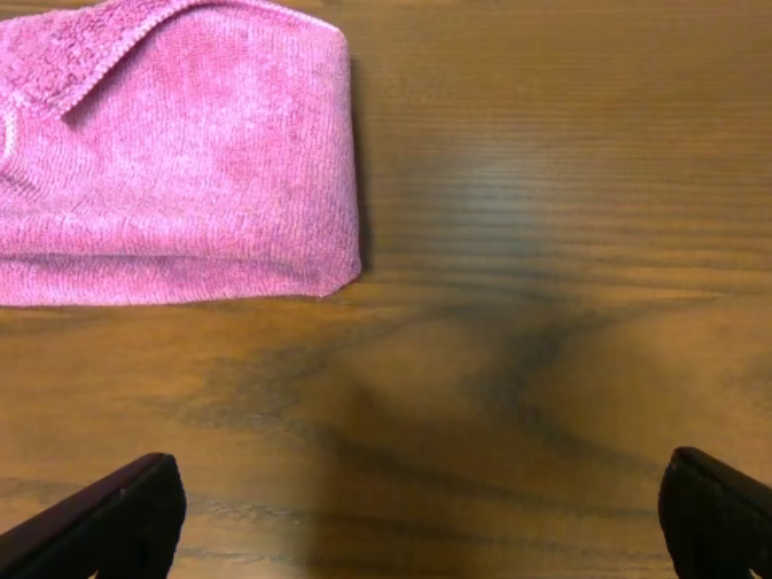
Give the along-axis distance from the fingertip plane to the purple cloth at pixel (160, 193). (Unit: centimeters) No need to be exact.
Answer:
12 cm
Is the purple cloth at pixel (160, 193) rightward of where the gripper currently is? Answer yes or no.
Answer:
no
